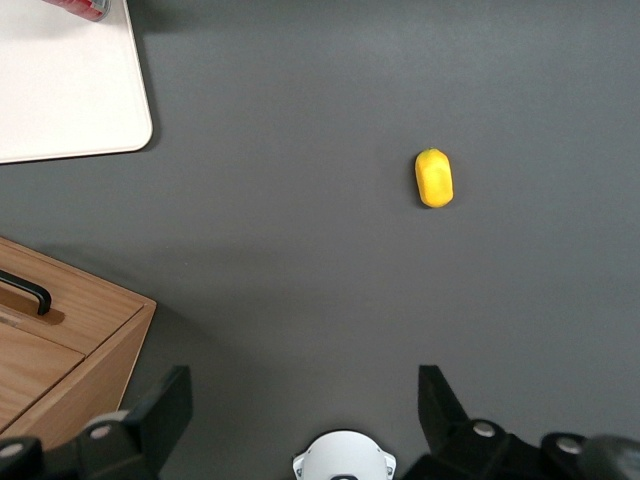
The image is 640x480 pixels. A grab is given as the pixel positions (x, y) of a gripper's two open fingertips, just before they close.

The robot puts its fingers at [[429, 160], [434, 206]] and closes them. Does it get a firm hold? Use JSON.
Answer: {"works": false, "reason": "finger_hits_object"}

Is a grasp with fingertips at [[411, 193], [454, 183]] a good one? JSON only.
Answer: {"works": true}

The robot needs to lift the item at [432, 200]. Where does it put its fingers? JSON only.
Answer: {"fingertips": [[408, 182], [452, 172]]}

